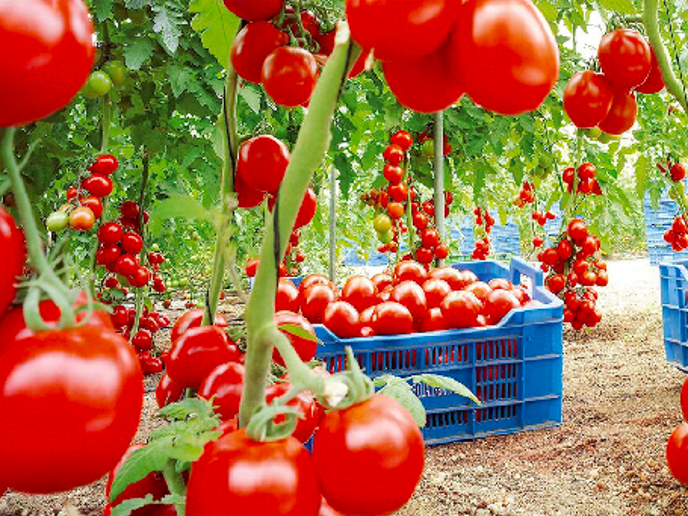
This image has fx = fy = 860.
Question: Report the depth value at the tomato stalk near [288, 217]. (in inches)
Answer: 17.4

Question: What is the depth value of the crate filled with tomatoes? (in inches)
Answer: 50.5

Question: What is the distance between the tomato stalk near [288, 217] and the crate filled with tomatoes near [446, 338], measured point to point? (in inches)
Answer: 35.1

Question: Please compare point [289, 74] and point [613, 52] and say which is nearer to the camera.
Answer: point [289, 74]

